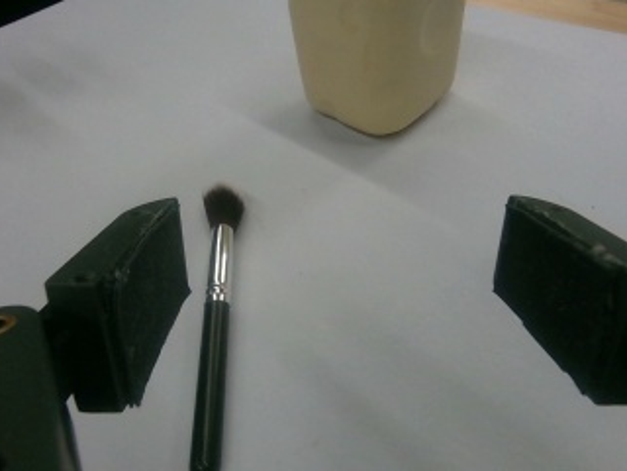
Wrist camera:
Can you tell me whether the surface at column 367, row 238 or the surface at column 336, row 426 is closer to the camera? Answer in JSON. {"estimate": "surface at column 336, row 426"}
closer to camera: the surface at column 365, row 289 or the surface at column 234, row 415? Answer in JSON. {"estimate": "surface at column 234, row 415"}
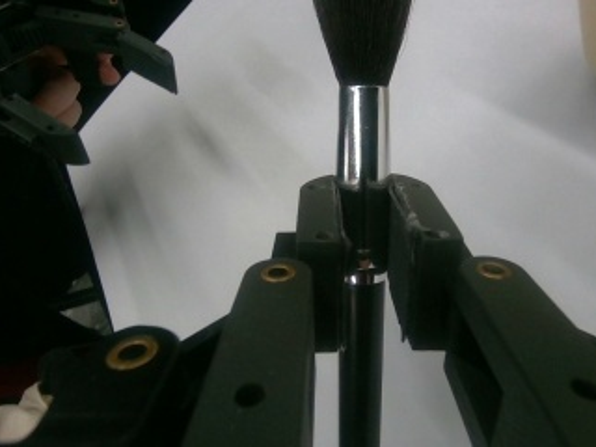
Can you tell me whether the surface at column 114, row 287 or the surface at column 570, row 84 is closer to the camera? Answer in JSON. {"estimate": "surface at column 570, row 84"}
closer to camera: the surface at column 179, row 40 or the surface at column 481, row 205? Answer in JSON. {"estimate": "surface at column 481, row 205"}
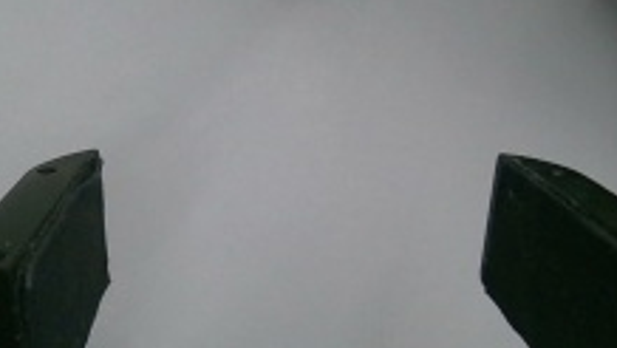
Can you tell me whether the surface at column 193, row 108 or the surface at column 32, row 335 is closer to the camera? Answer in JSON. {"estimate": "surface at column 32, row 335"}
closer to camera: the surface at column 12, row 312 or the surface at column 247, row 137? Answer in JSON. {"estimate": "surface at column 12, row 312"}
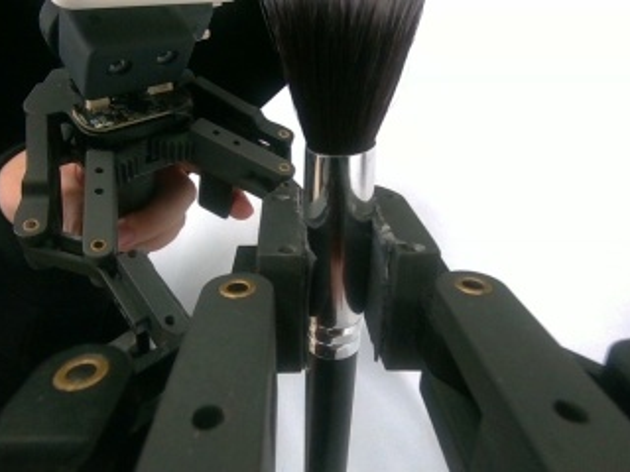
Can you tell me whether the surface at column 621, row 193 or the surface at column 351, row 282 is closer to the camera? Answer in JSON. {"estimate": "surface at column 351, row 282"}
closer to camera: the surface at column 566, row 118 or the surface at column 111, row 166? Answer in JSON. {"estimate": "surface at column 111, row 166"}
